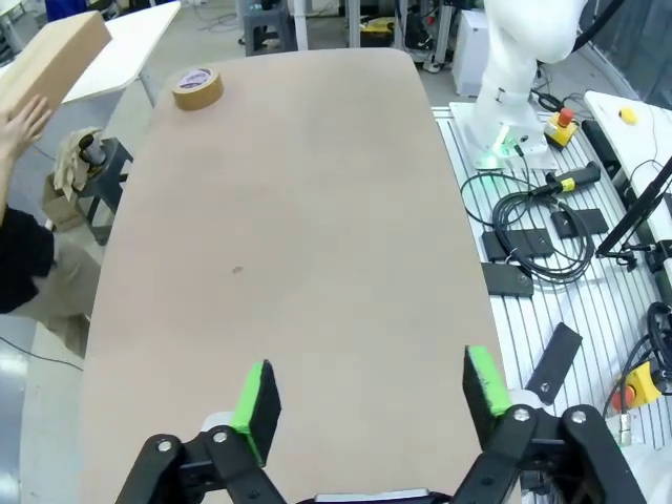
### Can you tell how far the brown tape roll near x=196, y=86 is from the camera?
Roughly 70.5 centimetres.

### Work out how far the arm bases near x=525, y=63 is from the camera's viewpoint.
It's about 63.9 centimetres away.

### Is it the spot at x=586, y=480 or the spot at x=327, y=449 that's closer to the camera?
Looks like the spot at x=586, y=480.

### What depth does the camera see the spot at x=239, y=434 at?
It's roughly 10.0 centimetres from the lens.

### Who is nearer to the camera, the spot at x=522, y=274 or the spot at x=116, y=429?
That's the spot at x=116, y=429.

